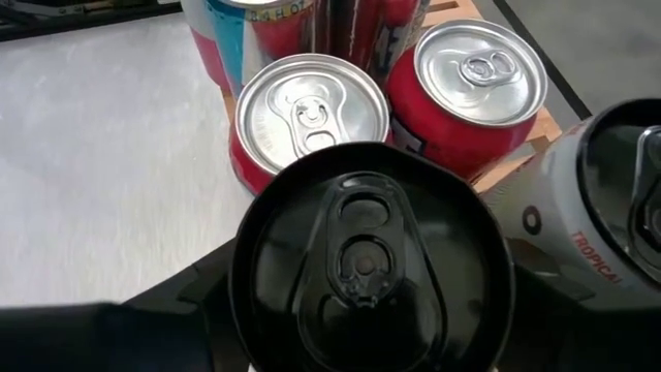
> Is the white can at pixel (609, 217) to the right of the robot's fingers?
Yes.
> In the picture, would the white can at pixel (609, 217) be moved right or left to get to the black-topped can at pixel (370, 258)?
left
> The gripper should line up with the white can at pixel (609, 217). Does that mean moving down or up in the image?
up
